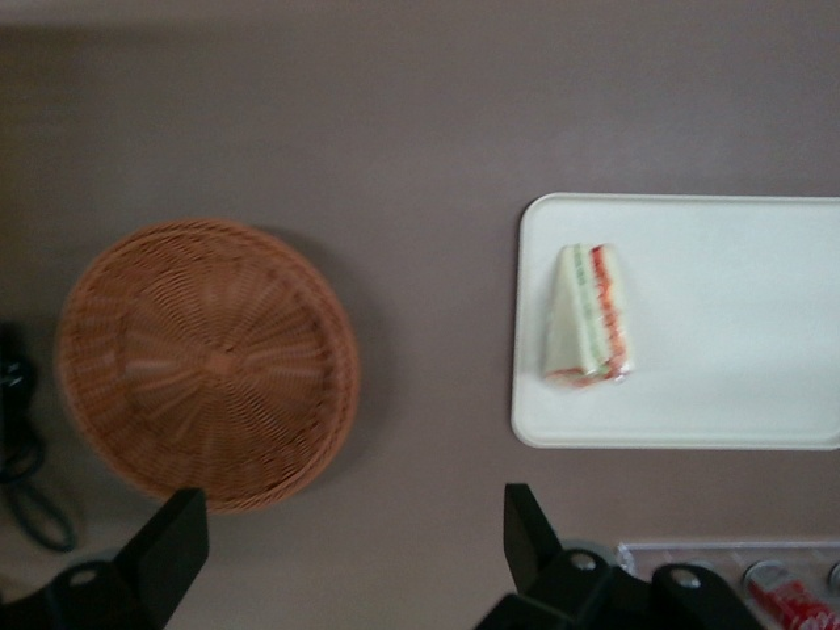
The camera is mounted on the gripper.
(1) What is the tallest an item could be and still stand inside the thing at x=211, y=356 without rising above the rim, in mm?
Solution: 42
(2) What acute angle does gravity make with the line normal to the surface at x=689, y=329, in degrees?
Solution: 0
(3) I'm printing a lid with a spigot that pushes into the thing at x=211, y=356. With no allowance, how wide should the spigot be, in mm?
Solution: 274
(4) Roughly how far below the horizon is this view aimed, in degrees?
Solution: 81
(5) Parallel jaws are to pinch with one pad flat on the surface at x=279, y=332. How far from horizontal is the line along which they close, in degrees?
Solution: 86
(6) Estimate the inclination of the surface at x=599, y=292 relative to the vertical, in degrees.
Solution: 41
